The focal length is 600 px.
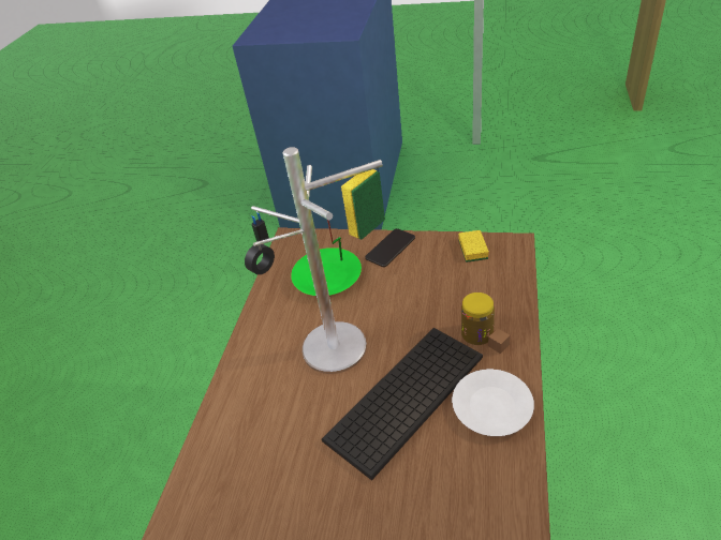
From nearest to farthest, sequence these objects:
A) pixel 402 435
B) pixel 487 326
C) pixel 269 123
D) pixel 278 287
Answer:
1. pixel 402 435
2. pixel 487 326
3. pixel 278 287
4. pixel 269 123

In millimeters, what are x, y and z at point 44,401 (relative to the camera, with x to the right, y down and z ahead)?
(-1293, 538, 2457)

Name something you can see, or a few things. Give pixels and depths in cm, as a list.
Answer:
- block (498, 341): 125.6 cm
- sponge (473, 245): 149.6 cm
- keyboard (401, 402): 118.9 cm

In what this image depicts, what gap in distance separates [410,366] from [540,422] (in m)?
0.28

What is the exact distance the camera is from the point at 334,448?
1135 millimetres

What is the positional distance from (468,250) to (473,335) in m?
0.29

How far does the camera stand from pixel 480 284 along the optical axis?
1431mm

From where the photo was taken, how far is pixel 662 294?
98.15 inches

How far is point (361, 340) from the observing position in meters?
1.33

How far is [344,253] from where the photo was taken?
1.54 metres

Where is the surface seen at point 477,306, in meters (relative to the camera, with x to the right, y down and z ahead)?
(0.245, 0.077, 1.240)

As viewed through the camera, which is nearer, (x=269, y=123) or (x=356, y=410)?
(x=356, y=410)

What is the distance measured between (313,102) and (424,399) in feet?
5.72

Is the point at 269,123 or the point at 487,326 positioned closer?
the point at 487,326

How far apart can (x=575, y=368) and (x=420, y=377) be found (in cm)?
126.2

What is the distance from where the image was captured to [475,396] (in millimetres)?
1193

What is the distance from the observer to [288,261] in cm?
157.6

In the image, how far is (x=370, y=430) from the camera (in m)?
1.15
